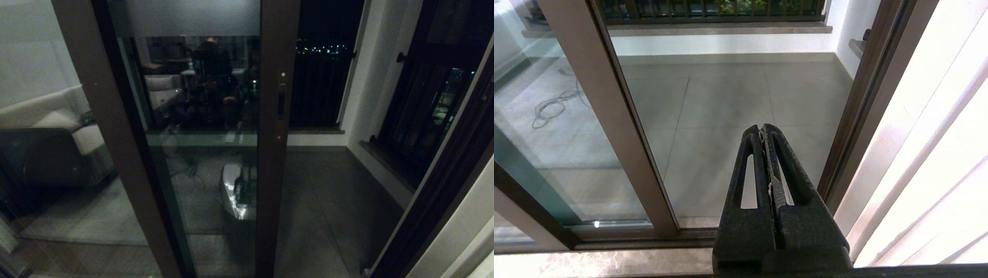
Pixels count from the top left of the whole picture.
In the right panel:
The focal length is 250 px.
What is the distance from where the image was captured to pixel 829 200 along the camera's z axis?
3.542 ft
